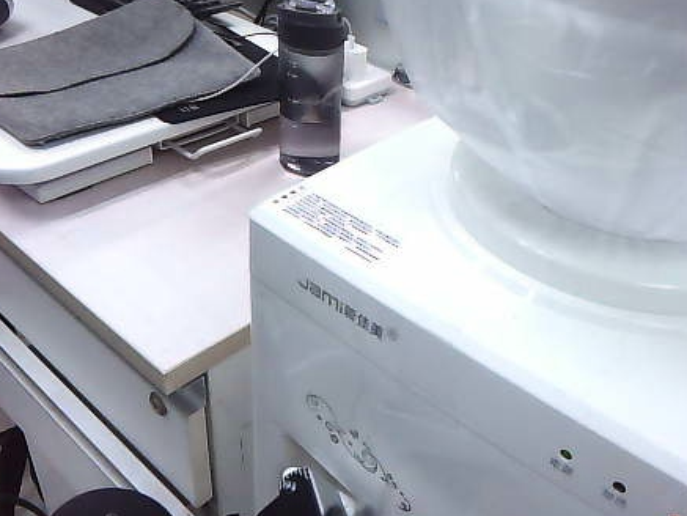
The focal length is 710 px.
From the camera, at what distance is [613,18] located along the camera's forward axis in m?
0.237

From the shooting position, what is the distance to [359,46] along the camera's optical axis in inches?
39.78

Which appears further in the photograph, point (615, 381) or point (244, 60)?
point (244, 60)

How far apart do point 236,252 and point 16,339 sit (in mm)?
341

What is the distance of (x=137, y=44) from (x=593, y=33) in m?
0.756

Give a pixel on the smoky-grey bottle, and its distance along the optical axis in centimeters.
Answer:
(310, 82), 76.4 centimeters

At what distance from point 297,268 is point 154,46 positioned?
2.006ft

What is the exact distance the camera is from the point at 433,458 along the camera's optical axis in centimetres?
36.0

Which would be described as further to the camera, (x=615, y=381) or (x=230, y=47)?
(x=230, y=47)

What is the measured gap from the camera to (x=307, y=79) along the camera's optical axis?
0.762m

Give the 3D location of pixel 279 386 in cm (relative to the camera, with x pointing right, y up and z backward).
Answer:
(-3.9, -7.8, -44.4)

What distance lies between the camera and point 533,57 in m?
0.261

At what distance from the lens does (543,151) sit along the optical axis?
28.5 cm

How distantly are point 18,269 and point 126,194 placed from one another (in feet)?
0.417

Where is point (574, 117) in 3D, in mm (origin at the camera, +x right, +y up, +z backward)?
(88, 54, -266)

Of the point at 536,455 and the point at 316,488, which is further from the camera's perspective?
the point at 316,488

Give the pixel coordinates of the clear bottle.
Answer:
[639,27]

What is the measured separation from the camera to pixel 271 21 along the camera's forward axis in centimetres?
110.9

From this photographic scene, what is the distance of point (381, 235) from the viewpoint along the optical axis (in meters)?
0.376
